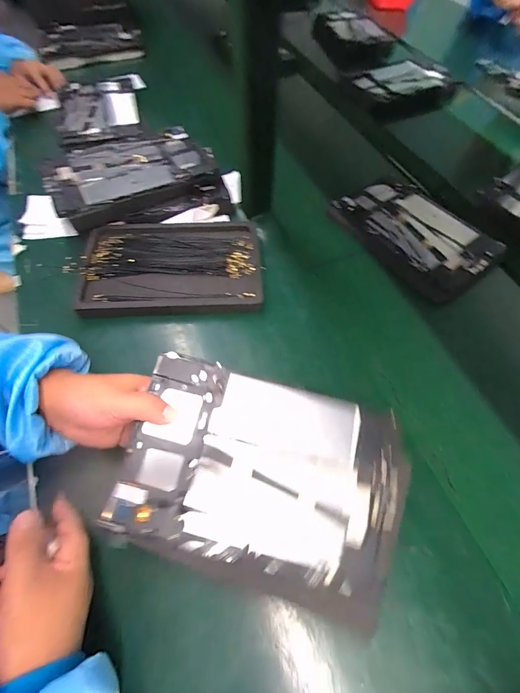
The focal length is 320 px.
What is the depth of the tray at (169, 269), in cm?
46.0
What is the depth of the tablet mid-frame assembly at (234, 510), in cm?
28.5
